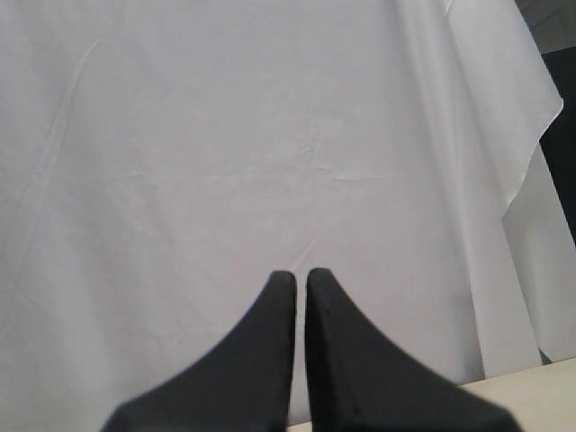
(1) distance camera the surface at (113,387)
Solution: 711 mm
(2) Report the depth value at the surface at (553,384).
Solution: 669 mm
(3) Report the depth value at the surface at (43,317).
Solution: 705 mm
